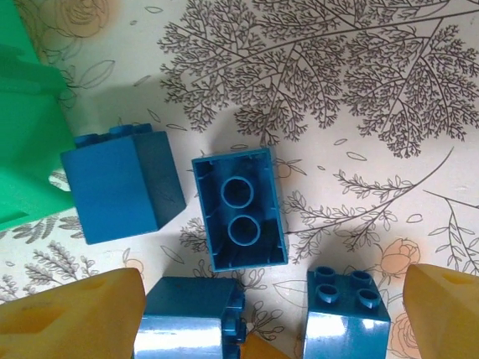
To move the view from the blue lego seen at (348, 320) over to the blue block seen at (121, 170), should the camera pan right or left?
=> left
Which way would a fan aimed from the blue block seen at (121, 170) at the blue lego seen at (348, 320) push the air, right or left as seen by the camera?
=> right
